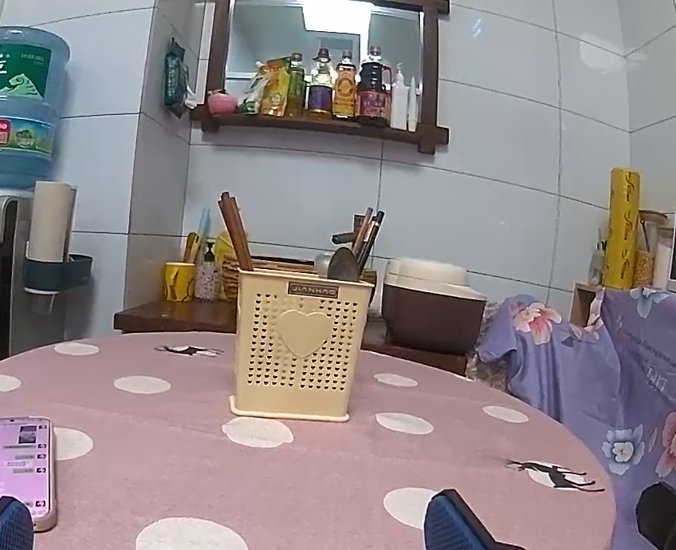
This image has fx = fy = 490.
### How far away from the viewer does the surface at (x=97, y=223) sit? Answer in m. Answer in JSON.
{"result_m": 1.08}

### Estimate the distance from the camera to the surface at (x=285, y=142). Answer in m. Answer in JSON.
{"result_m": 1.47}

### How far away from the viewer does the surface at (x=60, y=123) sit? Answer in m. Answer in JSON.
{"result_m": 1.06}

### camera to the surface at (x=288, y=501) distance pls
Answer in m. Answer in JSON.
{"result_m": 0.33}

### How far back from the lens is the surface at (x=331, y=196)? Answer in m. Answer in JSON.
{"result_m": 1.48}

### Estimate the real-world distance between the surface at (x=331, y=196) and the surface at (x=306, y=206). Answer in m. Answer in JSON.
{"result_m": 0.08}

